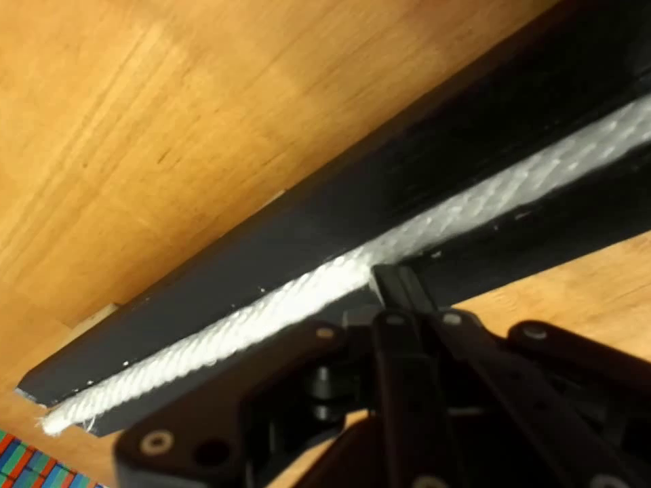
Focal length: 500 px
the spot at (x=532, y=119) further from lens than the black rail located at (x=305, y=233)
no
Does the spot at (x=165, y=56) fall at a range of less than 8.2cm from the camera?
no
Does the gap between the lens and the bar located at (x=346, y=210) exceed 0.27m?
no
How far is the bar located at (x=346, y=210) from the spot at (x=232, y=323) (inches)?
3in
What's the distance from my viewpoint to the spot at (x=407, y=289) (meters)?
0.15m
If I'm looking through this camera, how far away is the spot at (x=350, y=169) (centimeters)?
15cm
